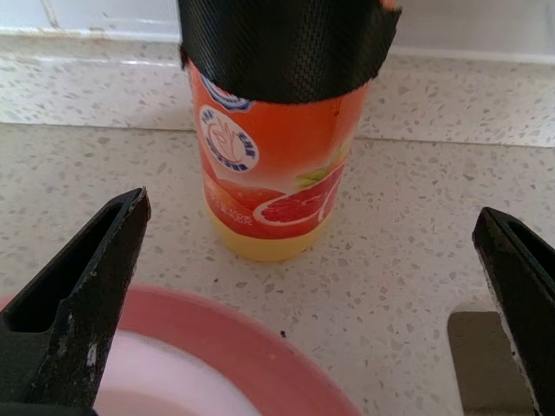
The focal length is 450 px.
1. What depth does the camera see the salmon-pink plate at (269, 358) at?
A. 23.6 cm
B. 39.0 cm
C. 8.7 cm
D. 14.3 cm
D. 14.3 cm
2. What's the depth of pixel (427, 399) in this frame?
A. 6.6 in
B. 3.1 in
A. 6.6 in
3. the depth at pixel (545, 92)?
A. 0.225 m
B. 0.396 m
A. 0.225 m
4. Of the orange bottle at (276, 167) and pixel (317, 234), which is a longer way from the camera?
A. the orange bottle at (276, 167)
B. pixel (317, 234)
B. pixel (317, 234)
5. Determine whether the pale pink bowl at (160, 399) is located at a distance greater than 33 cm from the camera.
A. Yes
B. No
B. No
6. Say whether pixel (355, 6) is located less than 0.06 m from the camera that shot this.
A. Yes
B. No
B. No
